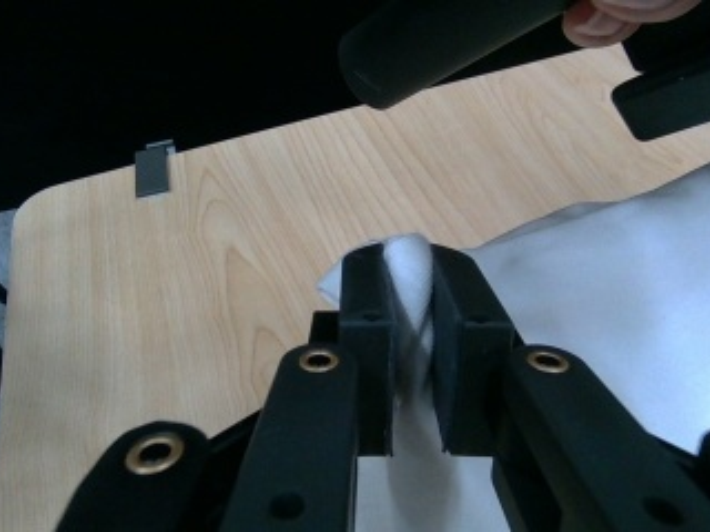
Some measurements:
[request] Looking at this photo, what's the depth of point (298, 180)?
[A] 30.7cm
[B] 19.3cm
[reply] A
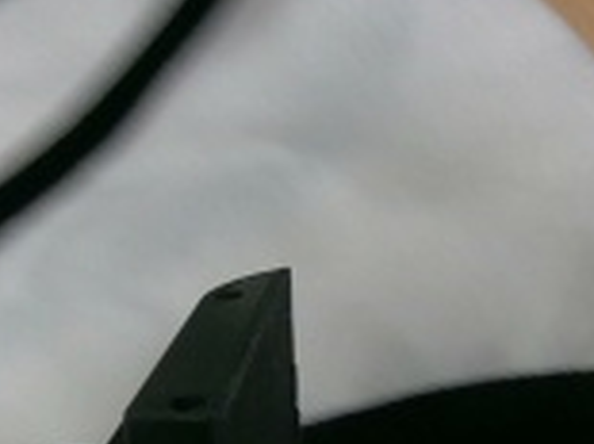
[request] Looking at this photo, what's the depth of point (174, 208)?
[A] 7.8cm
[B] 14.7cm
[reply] B
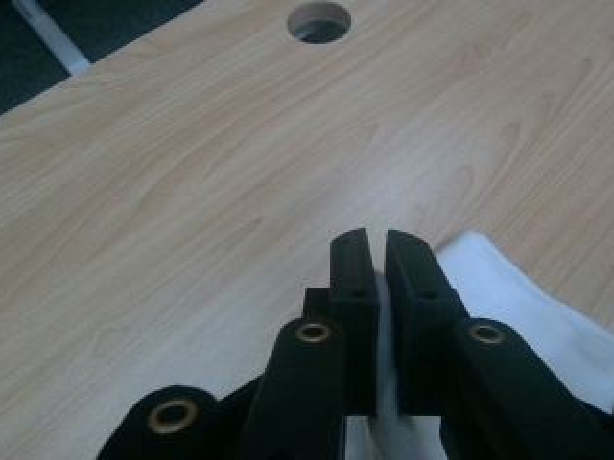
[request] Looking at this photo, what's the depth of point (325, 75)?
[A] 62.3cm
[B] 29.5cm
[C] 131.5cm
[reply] B
